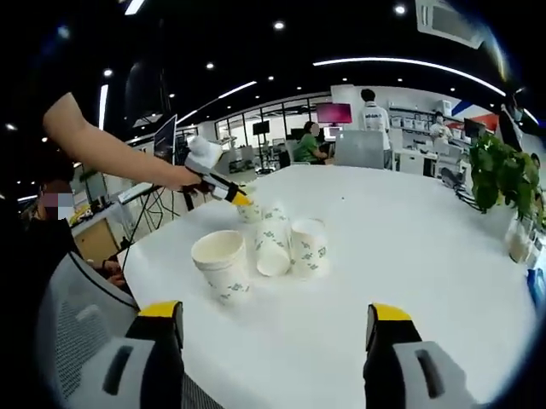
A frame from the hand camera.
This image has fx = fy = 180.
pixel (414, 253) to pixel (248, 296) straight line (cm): 32.7
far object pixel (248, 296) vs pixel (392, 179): pixel (392, 179)
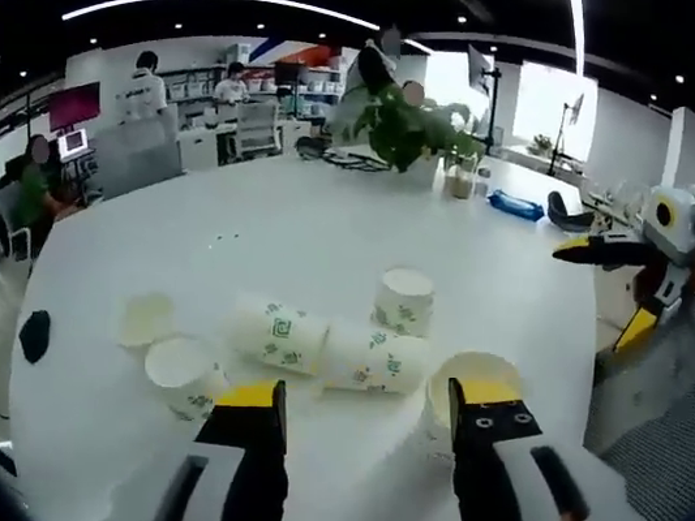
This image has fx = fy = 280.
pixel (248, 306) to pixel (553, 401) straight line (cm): 33.7
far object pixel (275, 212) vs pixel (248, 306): pixel (275, 212)
